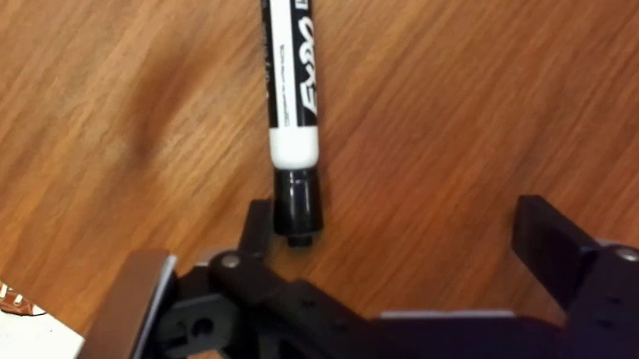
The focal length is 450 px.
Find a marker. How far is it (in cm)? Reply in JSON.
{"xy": [299, 138], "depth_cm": 15.2}
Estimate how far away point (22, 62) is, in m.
0.164
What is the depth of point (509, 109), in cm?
16.3
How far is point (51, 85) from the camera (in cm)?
16.4
